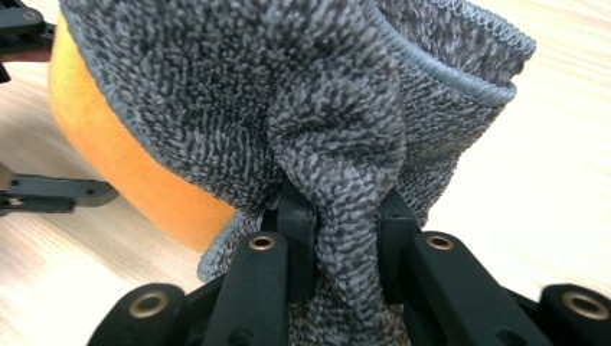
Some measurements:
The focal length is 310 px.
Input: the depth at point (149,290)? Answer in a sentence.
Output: Its depth is about 6.2 cm.
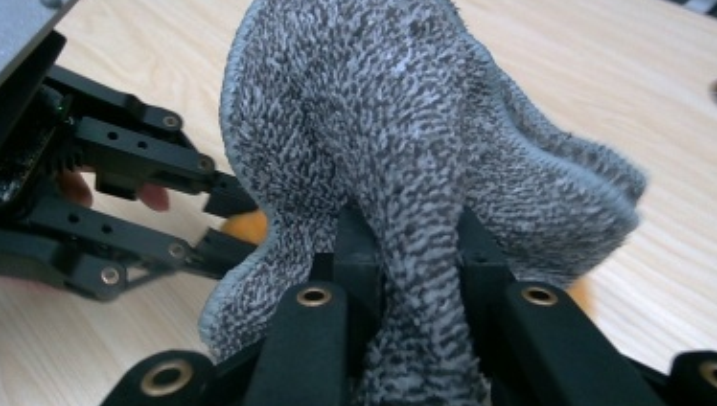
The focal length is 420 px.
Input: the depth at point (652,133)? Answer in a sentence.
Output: Its depth is about 28.8 cm.
